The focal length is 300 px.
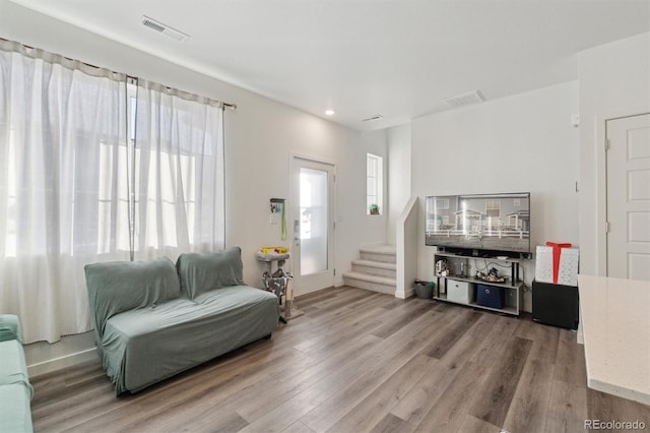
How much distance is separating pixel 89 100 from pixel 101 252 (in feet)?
4.40

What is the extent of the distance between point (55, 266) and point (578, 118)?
5.27m

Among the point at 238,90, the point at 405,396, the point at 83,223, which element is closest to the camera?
the point at 405,396

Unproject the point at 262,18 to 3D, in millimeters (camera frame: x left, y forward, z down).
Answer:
(520, 2467, -1644)

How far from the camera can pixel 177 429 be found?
1.81 m

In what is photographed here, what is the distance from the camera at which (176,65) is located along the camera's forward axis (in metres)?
3.22

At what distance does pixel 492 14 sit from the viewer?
7.89ft

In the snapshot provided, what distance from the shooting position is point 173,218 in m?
3.11

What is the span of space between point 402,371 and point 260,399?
116 cm

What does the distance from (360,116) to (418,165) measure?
4.17 feet

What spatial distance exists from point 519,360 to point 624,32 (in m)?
3.11

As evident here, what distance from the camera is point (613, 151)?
9.36 feet

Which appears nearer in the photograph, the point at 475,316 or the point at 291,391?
the point at 291,391

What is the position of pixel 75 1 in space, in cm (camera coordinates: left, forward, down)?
(192, 228, -165)

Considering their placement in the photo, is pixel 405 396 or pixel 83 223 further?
pixel 83 223

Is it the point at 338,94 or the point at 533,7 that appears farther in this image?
the point at 338,94

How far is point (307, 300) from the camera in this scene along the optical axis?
4.43m

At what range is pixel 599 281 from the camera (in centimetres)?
162

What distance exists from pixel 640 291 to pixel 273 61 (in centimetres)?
335

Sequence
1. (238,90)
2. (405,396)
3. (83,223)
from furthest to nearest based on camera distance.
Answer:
1. (238,90)
2. (83,223)
3. (405,396)

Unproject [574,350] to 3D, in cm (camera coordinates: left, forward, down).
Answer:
(-236, 281, 126)

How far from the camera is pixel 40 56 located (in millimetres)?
2350

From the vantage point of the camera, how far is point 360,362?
8.57 feet
